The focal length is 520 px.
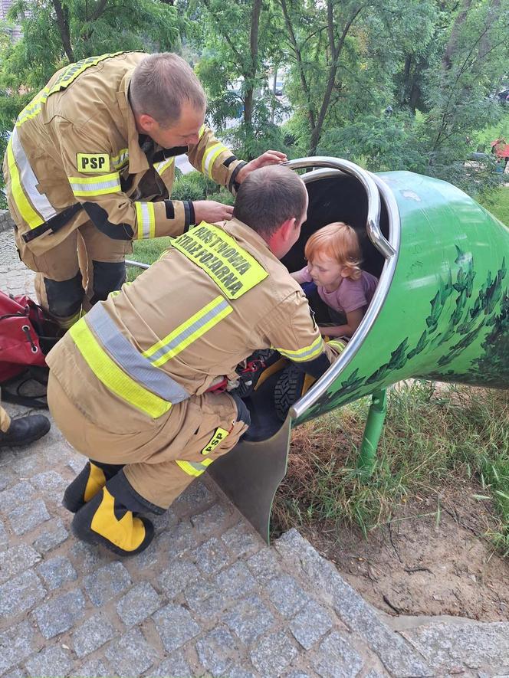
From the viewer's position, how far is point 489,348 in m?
2.45

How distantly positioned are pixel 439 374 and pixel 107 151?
1.85 m

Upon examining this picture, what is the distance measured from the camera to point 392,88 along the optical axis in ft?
24.9

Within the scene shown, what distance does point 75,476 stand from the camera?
2.45 meters

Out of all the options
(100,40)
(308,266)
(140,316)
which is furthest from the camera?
(100,40)

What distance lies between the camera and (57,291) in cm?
284

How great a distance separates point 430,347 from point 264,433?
2.69 ft

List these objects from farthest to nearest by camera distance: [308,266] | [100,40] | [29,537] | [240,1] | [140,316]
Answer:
1. [240,1]
2. [100,40]
3. [308,266]
4. [29,537]
5. [140,316]

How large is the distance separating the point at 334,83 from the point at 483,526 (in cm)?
635

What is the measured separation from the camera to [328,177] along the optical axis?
256cm

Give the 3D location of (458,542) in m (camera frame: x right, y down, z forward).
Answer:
(0.99, 1.00, 2.54)

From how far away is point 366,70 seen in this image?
6867 mm

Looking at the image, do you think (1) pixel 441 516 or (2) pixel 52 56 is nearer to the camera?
(1) pixel 441 516

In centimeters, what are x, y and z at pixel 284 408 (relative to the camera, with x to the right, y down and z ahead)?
(14, 33, 246)

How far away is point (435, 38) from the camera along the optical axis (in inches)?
419

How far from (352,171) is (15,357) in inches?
77.6

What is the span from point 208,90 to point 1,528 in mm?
5998

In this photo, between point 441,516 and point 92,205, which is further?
point 441,516

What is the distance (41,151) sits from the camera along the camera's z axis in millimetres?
2375

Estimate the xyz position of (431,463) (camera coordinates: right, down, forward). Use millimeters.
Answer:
(977, 686, 2875)

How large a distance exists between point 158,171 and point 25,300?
1111 millimetres

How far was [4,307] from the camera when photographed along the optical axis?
280 centimetres

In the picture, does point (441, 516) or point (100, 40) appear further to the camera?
point (100, 40)
